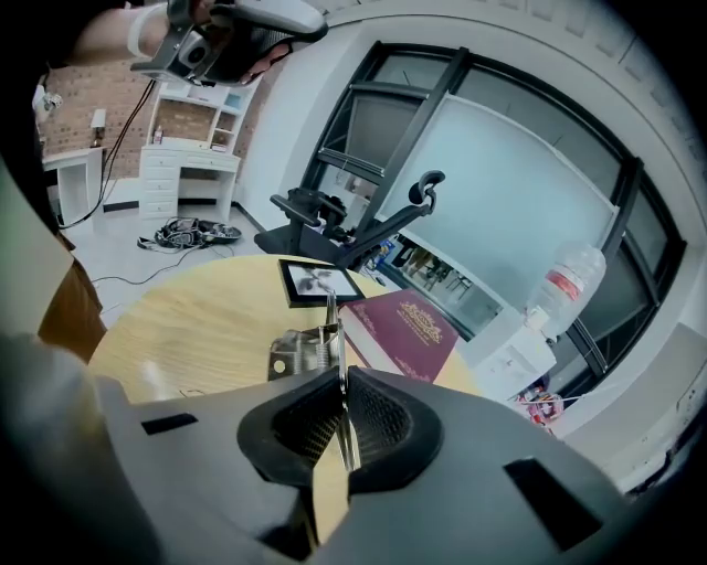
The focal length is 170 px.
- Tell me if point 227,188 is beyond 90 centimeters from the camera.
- yes
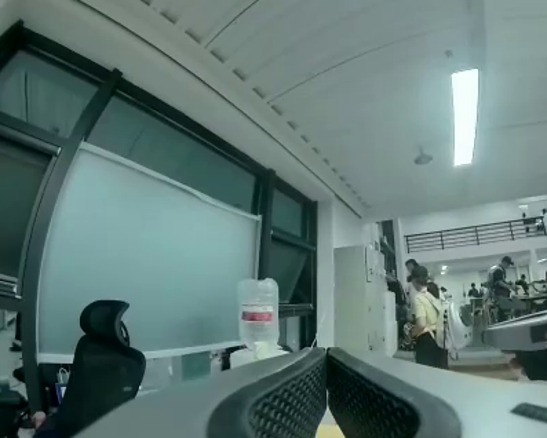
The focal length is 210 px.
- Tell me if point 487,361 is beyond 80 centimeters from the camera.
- yes
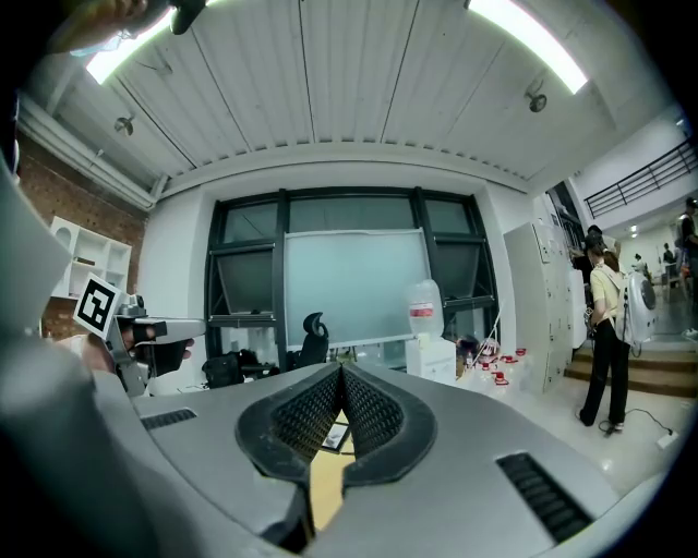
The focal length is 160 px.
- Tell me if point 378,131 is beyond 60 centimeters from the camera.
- yes
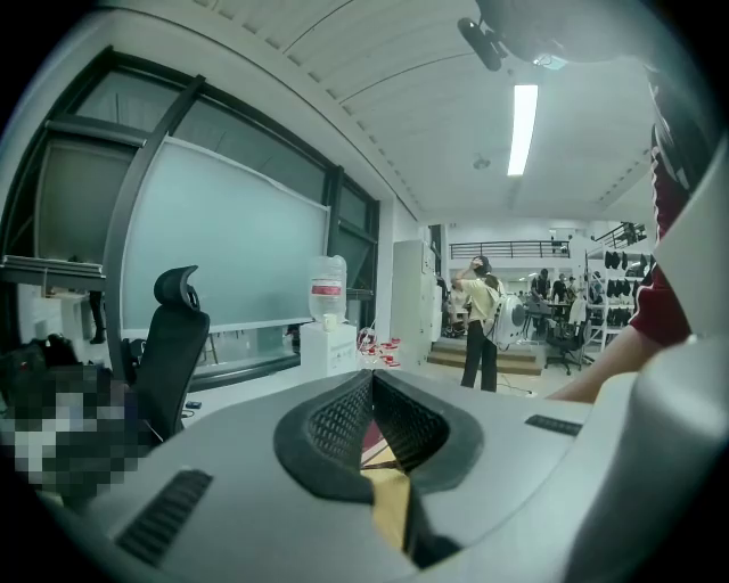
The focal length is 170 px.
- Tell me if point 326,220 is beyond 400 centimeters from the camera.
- no
